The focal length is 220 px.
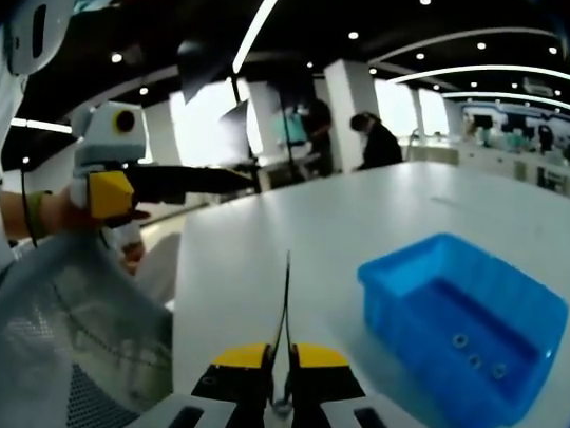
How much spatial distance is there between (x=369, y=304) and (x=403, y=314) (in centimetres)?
4.5

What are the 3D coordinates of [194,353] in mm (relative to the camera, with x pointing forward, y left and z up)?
(166, 84, -128)

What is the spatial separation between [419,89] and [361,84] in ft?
7.68

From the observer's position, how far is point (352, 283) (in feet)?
0.77

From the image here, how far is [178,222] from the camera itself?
3.45 meters

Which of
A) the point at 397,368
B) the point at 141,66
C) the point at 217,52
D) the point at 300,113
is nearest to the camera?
the point at 397,368

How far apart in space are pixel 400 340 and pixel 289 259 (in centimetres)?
20.3

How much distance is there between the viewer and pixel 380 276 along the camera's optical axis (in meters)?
0.17

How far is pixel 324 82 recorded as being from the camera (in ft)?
13.56

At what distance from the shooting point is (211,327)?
0.657 ft

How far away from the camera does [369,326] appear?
16.8 cm

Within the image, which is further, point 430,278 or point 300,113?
point 300,113

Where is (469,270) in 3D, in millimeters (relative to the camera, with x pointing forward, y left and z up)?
(157, -179, -48)

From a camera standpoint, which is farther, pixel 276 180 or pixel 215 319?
pixel 276 180

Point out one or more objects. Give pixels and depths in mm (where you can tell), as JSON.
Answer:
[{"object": "tweezers", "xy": [285, 301]}, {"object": "container", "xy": [434, 301], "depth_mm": 171}]

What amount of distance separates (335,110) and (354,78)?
79.0 centimetres

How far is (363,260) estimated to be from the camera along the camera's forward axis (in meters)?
0.28

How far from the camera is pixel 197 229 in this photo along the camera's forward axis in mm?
525
